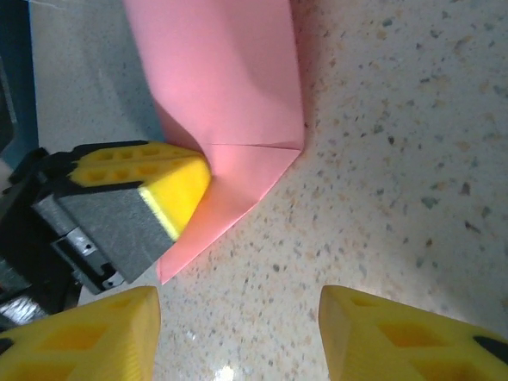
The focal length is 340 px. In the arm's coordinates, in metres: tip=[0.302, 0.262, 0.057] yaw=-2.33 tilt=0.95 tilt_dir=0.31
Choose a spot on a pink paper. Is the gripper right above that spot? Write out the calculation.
Pink paper: at (212, 28)
Spot straight below the gripper: (338, 267)
Offset right in the picture ≈ -0.048 m
Offset up in the picture ≈ 0.095 m
Picture right, in the arm's axes = (cos(yaw), sin(yaw)) = (cos(-2.33), sin(-2.33)) = (-0.688, -0.725)
Picture up, in the arm's axes = (-sin(yaw), cos(yaw)) = (0.725, -0.688)
Move = offset right × picture right + offset up × picture up = -0.048 × (-0.688, -0.725) + 0.095 × (0.725, -0.688) = (0.102, -0.031) m
New position = tip + move = (0.302, 0.262) + (0.102, -0.031) = (0.404, 0.231) m
Length of the move = √(0.102² + (-0.031)²) = 0.107 m
Lined up (within 0.02 m)? 0.107 ≥ 0.02, so no
